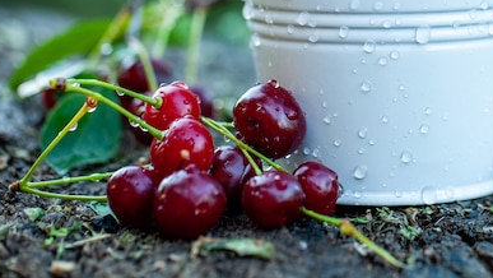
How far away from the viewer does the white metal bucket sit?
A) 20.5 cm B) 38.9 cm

B

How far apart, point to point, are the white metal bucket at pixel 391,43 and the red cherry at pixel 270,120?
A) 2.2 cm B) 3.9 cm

B

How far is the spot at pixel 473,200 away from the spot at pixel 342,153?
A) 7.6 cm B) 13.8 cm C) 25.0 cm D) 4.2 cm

D

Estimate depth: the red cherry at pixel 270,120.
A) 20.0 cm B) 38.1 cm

B

